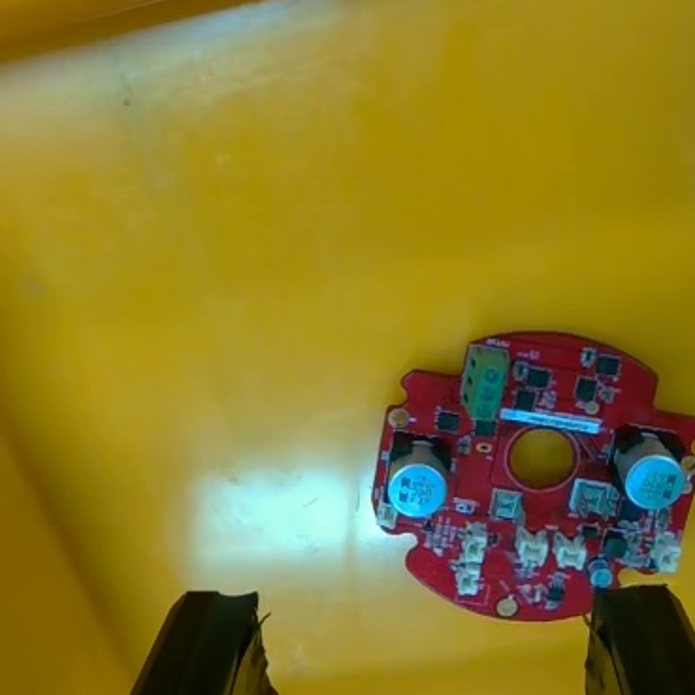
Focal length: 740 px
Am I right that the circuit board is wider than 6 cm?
Yep.

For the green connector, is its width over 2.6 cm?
Nope.

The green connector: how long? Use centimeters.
2.2

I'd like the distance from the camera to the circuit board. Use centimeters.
20.4

